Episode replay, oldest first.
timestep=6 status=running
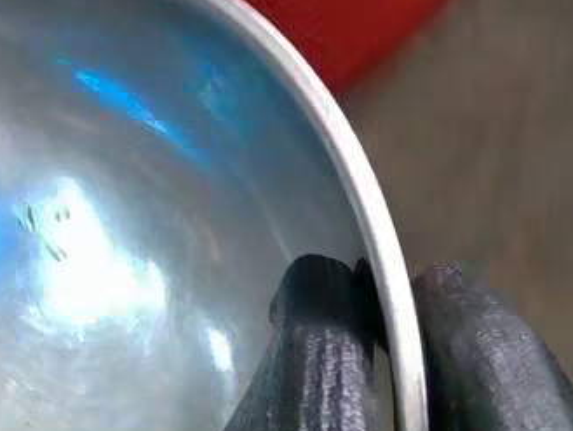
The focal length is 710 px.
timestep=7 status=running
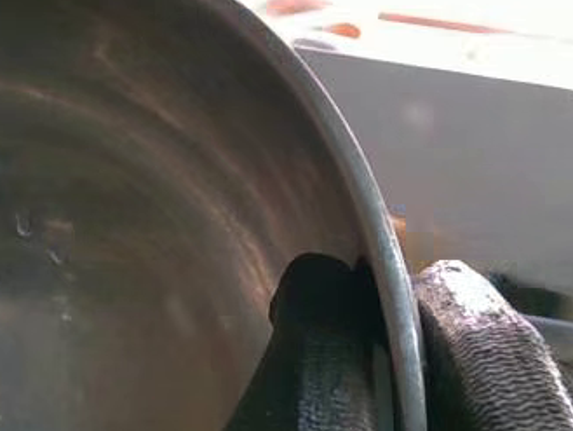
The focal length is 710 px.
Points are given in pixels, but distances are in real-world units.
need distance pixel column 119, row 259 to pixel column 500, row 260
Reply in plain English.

Estimated: 18.3 in.

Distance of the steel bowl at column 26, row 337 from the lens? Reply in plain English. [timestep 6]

Around 5.3 in.

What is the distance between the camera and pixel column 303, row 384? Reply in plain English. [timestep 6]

Looks like 2.7 in.

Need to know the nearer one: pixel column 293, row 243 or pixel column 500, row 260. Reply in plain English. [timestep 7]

Pixel column 293, row 243 is in front.

